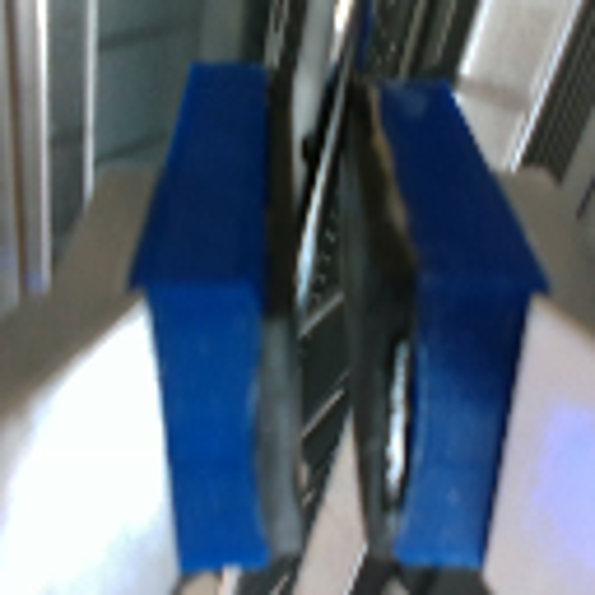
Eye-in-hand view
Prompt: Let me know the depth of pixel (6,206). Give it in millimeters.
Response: about 127 mm

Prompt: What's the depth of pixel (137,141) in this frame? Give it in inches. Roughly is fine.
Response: about 6 in

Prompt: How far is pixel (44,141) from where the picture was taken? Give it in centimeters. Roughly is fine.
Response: about 12 cm

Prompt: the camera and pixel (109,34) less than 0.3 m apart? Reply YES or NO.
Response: YES

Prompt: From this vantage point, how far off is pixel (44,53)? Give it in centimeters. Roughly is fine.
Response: about 12 cm

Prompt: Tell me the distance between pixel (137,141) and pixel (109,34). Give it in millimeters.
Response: about 24 mm

